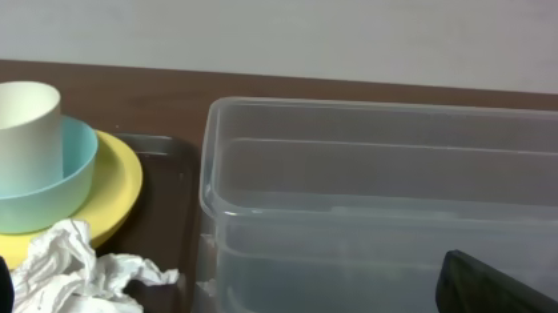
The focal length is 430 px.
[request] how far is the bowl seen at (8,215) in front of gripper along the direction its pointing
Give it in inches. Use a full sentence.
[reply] In the pointing direction, the distance still to close between the jaws and the bowl seen at (8,215) is 6.9 inches.
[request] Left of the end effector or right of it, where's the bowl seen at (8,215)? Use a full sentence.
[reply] To reach the bowl seen at (8,215), the hand has to go left.
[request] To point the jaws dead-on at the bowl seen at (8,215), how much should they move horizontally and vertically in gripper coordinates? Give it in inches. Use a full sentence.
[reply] Move the gripper 5.7 inches to the left and 4.1 inches down.
